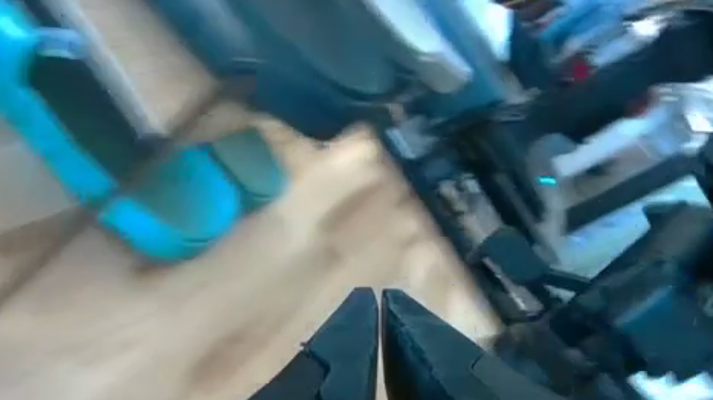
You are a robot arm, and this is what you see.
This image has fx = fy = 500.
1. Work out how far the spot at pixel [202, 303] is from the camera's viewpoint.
Close to 30.4 cm.
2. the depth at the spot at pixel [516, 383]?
About 6.4 cm from the camera.
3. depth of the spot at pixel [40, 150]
Maybe 26.1 cm.
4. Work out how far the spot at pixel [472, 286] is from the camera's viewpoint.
I'd say 70.6 cm.
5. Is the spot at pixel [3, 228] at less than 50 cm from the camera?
Yes.
